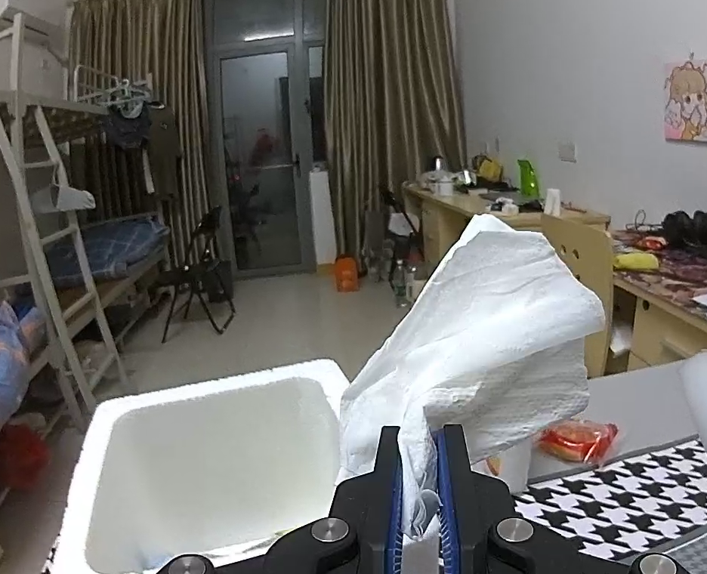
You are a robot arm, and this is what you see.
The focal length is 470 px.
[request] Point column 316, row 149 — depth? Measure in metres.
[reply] 3.826 m
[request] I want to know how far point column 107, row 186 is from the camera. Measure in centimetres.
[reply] 350.5 cm
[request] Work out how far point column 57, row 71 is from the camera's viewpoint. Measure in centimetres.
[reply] 309.2 cm
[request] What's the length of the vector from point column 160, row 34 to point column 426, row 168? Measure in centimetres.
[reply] 257.5 cm
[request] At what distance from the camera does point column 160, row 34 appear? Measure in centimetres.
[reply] 323.3 cm
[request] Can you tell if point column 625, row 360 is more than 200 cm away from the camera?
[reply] no
